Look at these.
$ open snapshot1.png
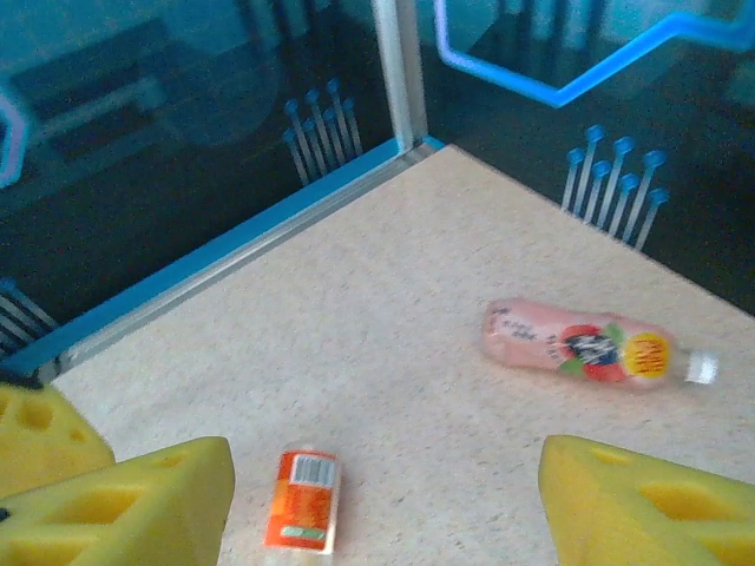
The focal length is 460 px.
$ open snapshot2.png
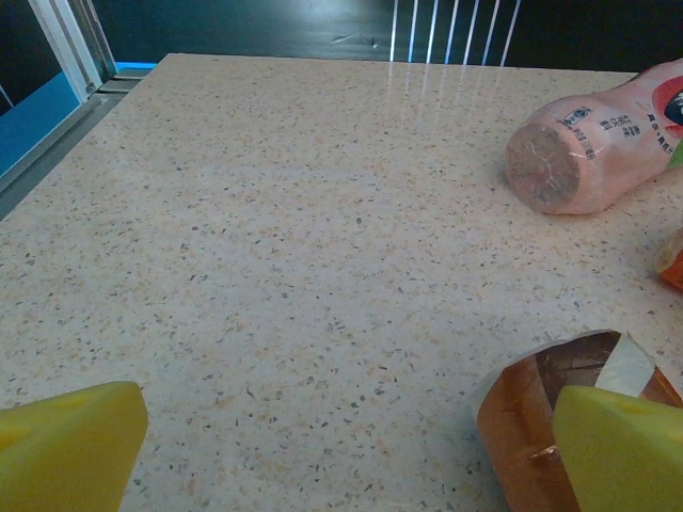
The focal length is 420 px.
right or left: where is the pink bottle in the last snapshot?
Right
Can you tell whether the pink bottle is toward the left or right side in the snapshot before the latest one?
Right
